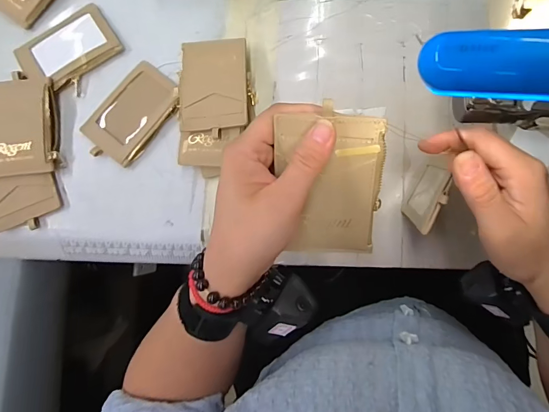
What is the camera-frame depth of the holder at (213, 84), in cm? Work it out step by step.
Opposite edges: (213, 40), (213, 129)
Real span parallel to the image plane ≈ 9.9 cm
Apparent span = 129 - 40 = 89 px
Focal length ≈ 350 px
Depth = focal length × real span / apparent span = 350 × 9.9 / 89 = 38.9 cm
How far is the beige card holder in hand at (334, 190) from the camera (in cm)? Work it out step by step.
Opposite edges: (327, 100), (327, 251)
Real span parallel to the image plane ≈ 10.7 cm
Apparent span = 251 - 100 = 151 px
Depth = focal length × real span / apparent span = 350 × 10.7 / 151 = 24.8 cm
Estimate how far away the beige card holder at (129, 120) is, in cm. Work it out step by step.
Opposite edges: (165, 75), (94, 156)
Real span parallel to the image plane ≈ 12.6 cm
Apparent span = √((165 - 94)² + (156 - 75)²) = 108 px
Depth = focal length × real span / apparent span = 350 × 12.6 / 108 = 40.8 cm
